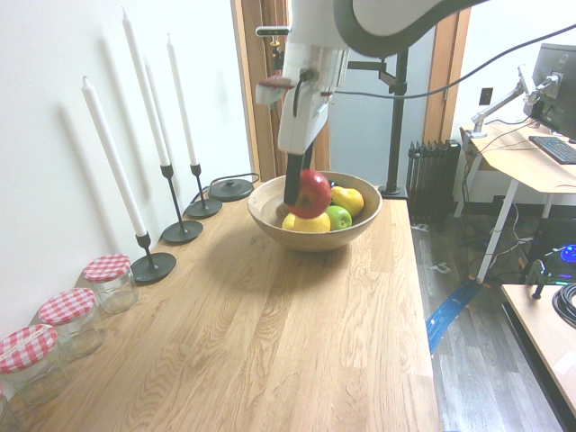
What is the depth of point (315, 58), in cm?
44.7
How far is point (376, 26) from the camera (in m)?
0.338
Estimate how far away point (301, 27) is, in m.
0.443
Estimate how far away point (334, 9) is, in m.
0.365
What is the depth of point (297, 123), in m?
0.434
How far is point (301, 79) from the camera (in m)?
0.416
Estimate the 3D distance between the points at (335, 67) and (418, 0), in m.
0.148
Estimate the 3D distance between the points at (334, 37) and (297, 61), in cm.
5.4
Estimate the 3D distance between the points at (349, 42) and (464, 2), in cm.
10.9
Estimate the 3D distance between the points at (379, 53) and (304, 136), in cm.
12.5
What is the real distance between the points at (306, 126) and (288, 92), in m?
0.047
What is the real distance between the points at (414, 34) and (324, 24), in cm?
13.3
